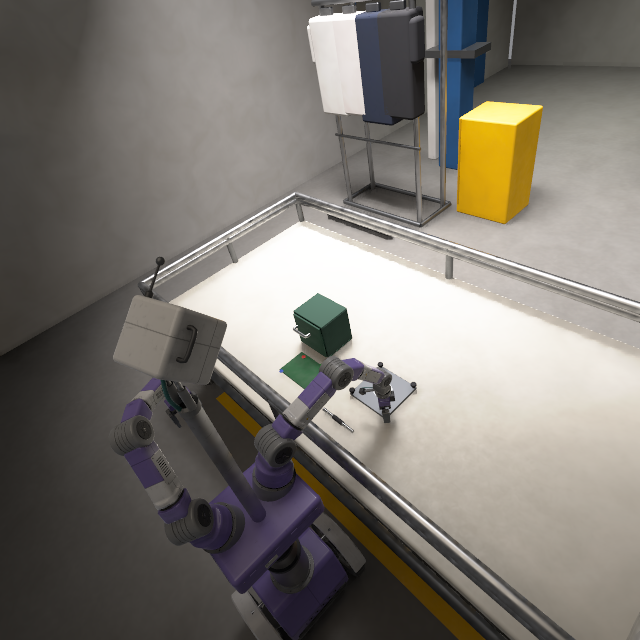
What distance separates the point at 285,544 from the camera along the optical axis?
1.407 m

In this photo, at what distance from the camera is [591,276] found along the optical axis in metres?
3.369

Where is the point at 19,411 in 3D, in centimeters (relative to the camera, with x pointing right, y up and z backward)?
(-244.0, -74.3, -344.7)

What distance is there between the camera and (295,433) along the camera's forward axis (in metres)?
1.426

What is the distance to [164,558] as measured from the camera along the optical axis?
2.355 meters

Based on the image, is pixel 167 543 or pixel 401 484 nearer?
pixel 401 484

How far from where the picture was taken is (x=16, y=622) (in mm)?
2252

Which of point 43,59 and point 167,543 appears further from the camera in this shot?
point 43,59

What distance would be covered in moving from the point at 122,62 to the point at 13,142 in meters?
1.168

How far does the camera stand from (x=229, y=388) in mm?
2949

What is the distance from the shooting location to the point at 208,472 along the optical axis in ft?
8.875

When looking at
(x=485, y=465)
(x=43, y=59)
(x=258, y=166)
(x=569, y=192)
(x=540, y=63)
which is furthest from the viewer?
(x=540, y=63)

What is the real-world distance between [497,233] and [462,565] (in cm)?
345.5

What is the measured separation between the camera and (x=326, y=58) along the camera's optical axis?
12.883ft

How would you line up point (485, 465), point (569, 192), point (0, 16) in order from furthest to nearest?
1. point (569, 192)
2. point (0, 16)
3. point (485, 465)

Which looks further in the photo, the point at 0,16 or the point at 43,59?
the point at 43,59

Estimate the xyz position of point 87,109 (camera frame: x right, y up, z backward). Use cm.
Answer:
(-205.4, 186.0, -375.1)

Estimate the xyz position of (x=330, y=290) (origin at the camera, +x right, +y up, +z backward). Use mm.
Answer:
(65, 183, -2632)

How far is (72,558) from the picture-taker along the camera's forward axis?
8.049 feet

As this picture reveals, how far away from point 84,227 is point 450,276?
351.3 cm

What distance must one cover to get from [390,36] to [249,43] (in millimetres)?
1866

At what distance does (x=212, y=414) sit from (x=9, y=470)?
4.878 ft

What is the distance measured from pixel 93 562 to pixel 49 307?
270.3 centimetres
